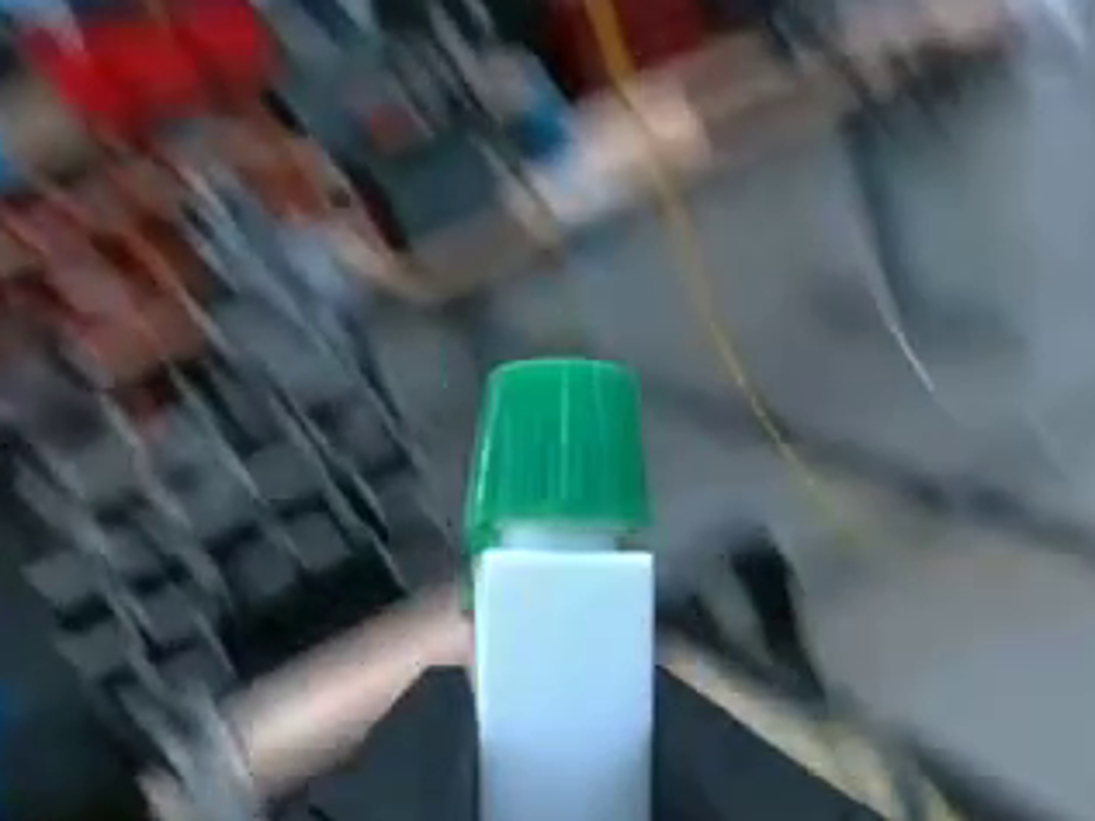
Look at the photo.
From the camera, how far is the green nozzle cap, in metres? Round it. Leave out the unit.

0.09

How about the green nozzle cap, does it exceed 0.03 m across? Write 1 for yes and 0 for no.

0

